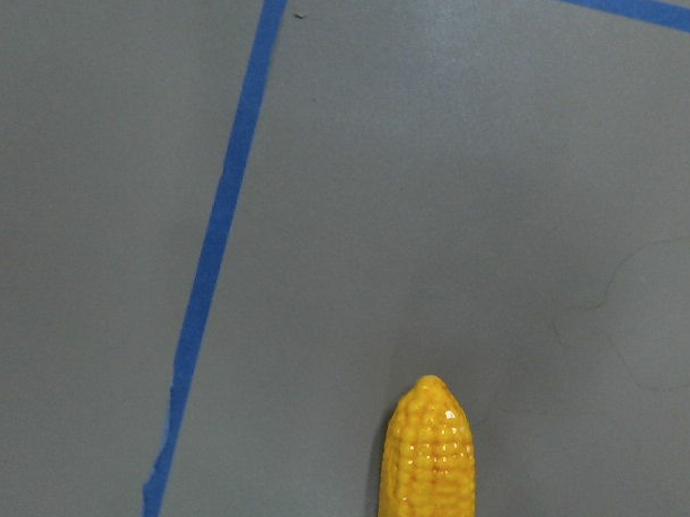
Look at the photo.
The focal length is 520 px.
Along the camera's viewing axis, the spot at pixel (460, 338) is 23.1 cm out.
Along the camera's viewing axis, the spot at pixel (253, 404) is 23.3 cm out.
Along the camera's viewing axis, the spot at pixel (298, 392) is 23.2 cm out.
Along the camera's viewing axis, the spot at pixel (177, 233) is 22.9 cm out.
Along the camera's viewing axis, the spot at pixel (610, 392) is 23.2 cm out.
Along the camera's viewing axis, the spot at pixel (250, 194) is 22.8 cm out.
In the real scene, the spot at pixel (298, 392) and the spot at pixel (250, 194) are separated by 9.1 cm, point to point.
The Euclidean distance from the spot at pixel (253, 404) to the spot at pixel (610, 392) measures 15.9 cm.
